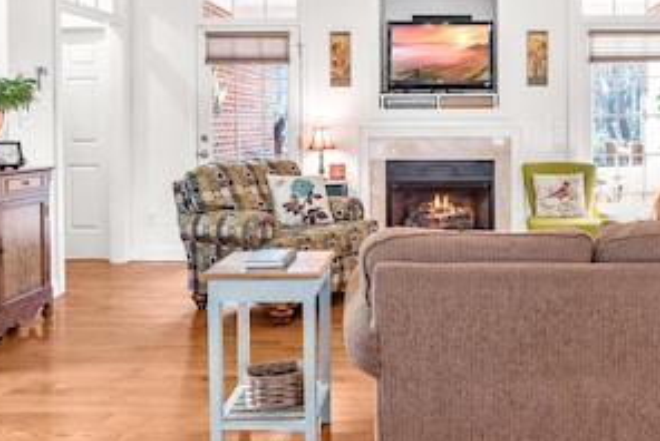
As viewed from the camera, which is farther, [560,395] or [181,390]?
[181,390]

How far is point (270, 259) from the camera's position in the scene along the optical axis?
9.72 feet

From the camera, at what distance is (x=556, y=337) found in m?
2.21

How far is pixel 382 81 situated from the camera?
6.75 meters

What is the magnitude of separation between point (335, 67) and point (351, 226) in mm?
1846

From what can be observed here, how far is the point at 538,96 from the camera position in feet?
21.5

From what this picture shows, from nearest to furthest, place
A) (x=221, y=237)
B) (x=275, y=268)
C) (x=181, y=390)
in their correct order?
(x=275, y=268)
(x=181, y=390)
(x=221, y=237)

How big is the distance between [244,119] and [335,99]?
0.82 m

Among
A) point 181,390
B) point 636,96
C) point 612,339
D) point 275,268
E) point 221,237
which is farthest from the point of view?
point 636,96

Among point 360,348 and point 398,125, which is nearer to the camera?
point 360,348

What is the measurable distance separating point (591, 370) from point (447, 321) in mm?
435

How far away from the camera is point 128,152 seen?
6.98m

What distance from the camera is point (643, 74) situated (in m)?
6.45

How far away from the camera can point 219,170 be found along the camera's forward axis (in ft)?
18.2

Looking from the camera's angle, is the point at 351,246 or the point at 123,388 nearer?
the point at 123,388

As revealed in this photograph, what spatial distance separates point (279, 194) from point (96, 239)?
2266 mm

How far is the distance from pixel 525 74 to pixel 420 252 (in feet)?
15.3

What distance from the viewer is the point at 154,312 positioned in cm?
526

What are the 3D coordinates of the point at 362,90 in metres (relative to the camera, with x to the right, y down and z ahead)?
(0.28, -1.12, 6.72)

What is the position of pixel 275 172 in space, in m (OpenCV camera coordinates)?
(-0.39, -0.37, 5.99)

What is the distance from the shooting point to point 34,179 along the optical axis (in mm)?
5014

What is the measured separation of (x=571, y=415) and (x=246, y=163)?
390 centimetres

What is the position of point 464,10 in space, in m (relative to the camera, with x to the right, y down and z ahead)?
(1.19, -1.87, 6.81)
